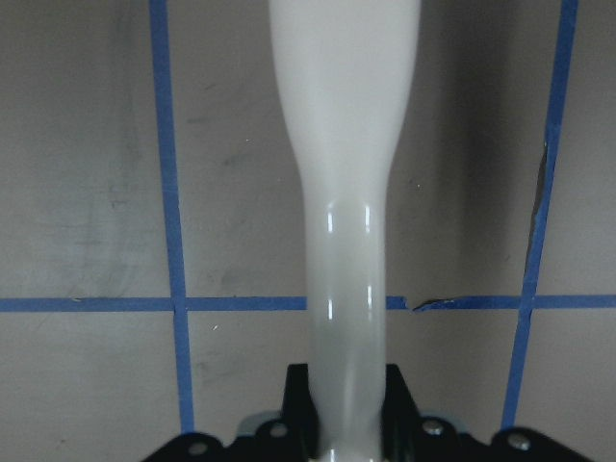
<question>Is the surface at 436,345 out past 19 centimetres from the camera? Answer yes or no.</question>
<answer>yes</answer>
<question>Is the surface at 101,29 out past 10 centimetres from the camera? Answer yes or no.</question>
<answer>yes</answer>
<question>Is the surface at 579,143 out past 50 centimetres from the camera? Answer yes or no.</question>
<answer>no</answer>
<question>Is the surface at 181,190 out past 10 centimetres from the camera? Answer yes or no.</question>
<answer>yes</answer>
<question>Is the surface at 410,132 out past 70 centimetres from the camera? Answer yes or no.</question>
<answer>no</answer>
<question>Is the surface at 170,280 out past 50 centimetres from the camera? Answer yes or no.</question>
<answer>no</answer>
